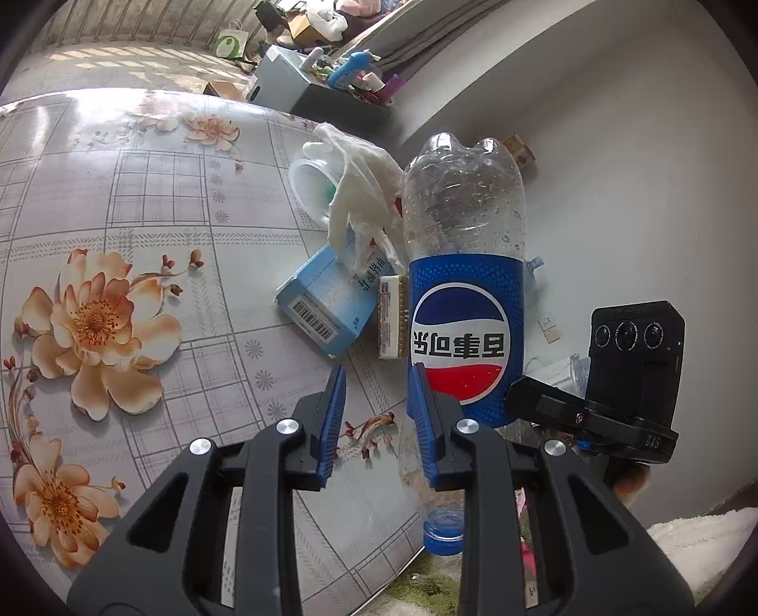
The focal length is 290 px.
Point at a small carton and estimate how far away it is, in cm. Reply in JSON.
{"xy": [327, 300], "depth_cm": 22.7}
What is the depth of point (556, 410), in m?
0.107
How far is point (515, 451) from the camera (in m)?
0.070
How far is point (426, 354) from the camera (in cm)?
12.4
